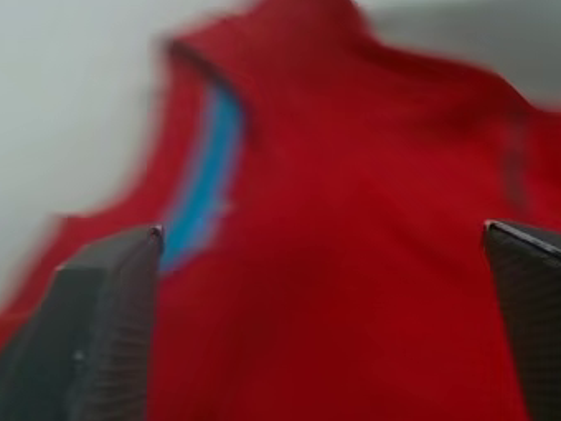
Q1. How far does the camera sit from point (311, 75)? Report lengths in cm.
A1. 23.1 centimeters.

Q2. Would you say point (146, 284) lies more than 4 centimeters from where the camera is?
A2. Yes.

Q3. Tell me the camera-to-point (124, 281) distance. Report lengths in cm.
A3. 7.5 centimeters.

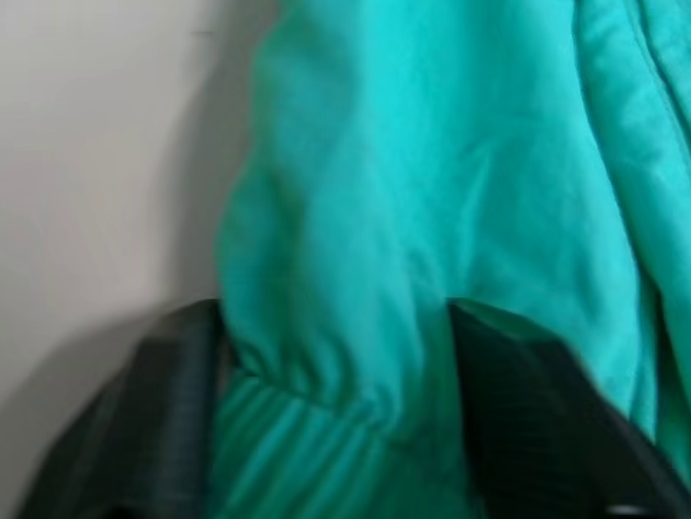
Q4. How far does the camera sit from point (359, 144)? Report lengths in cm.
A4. 9.3 centimeters.

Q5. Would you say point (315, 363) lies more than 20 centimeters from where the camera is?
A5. No.

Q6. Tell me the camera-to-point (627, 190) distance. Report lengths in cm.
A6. 12.5 centimeters.

